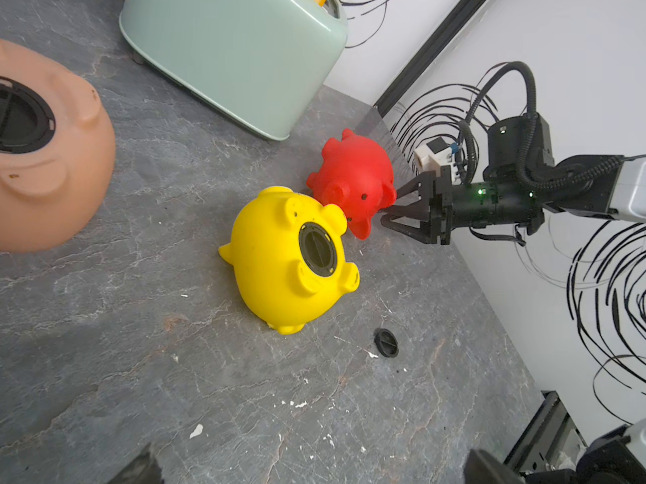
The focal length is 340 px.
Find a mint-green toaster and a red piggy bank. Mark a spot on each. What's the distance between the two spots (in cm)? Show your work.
Mint-green toaster: at (232, 31), depth ≈ 35.8 cm
Red piggy bank: at (352, 181), depth ≈ 42.8 cm
Offset across the image ≈ 19.0 cm
Depth offset = 42.8 - 35.8 = 7.0 cm
Distance = √(offset across the image² + depth offset²) = √(19.0² + 7.0²) = 20.2 cm
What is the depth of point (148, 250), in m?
0.29
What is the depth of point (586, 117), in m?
0.60
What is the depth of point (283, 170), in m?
0.47
